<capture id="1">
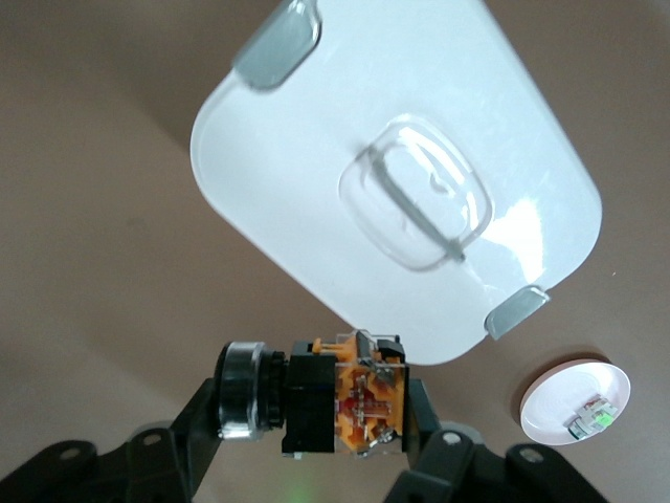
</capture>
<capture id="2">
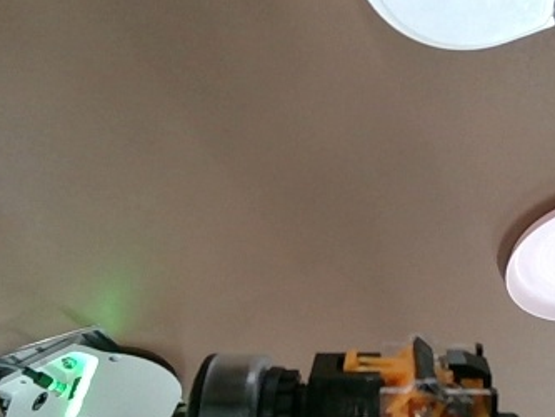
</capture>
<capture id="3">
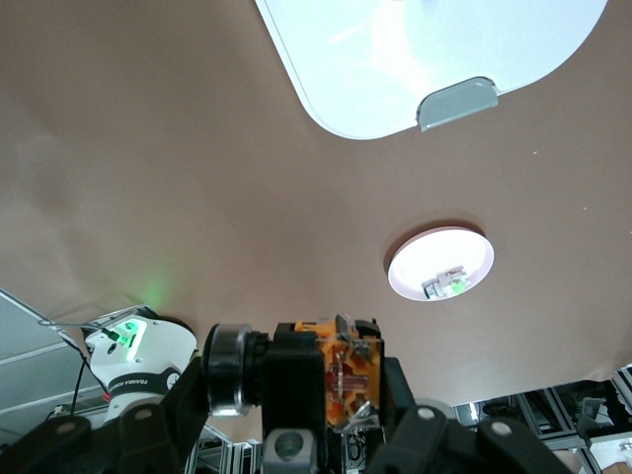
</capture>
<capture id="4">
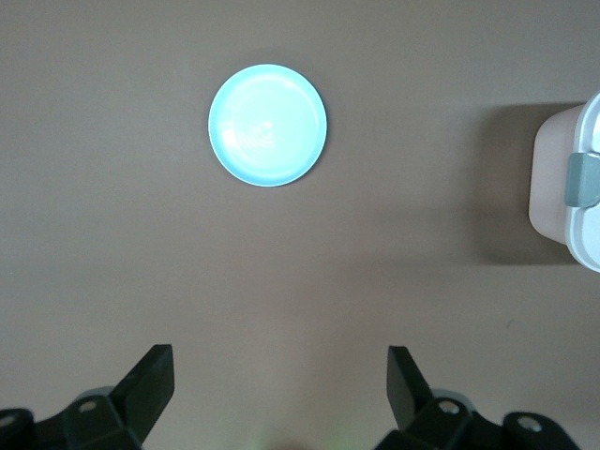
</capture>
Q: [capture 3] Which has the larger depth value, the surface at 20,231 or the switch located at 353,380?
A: For the surface at 20,231 versus the switch located at 353,380, the deeper object is the surface at 20,231.
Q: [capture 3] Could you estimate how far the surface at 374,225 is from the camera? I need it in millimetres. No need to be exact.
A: From where the picture was taken, the surface at 374,225 is about 611 mm away.
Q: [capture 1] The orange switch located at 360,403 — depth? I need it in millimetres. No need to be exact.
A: By my estimate, the orange switch located at 360,403 is 135 mm from the camera.
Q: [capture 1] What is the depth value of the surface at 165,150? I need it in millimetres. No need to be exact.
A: Relative to the camera, the surface at 165,150 sits at a depth of 432 mm.
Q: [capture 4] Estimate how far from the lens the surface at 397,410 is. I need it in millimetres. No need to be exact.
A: The image puts the surface at 397,410 at a depth of 133 mm.
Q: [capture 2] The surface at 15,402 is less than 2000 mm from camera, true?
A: yes
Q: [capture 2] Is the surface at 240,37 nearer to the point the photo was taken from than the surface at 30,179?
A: yes
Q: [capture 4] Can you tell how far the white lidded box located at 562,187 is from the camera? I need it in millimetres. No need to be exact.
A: The camera sees the white lidded box located at 562,187 at a depth of 480 mm.
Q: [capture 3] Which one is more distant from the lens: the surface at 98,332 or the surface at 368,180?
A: Given the surface at 98,332 and the surface at 368,180, the farther one from the lens is the surface at 98,332.
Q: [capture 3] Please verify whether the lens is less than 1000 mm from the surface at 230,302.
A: yes
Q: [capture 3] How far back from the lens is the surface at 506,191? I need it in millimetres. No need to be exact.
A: From where the picture was taken, the surface at 506,191 is about 579 mm away.
